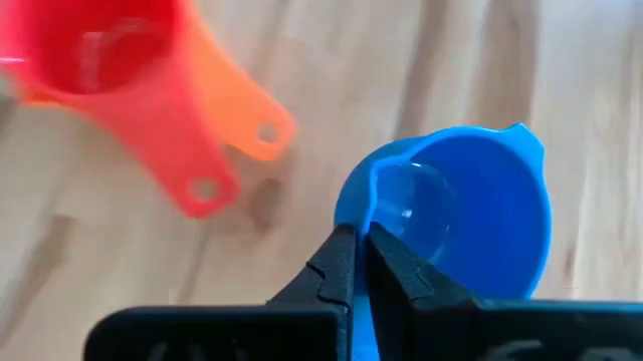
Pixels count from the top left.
Prompt: depth from camera for the blue cup @ x=462, y=217
[inches] No need to be exact.
Response: 6

Prompt: Which one is farther, camera-wise: the spot at pixel x=488, y=267 or the spot at pixel x=148, y=224?
Response: spot at pixel x=148, y=224

Prompt: distance camera the spot at pixel x=368, y=295
[inches] No need to be exact.
Response: 4

Prompt: I'd like to know the distance between the spot at pixel x=368, y=295 and the blue cup @ x=462, y=217. [inches] No need to be exact.
Response: 3

Prompt: How far is the spot at pixel x=148, y=224 away from the spot at pixel x=488, y=267? [inches] No need to be exact.
Response: 7

Prompt: Looking at this photo, what's the depth of the spot at pixel x=86, y=319? [inches] No need to be exact.
Response: 7

Prompt: What's the z-distance of the spot at pixel x=552, y=253 from the camera? [inches] No need to be exact.
Response: 8

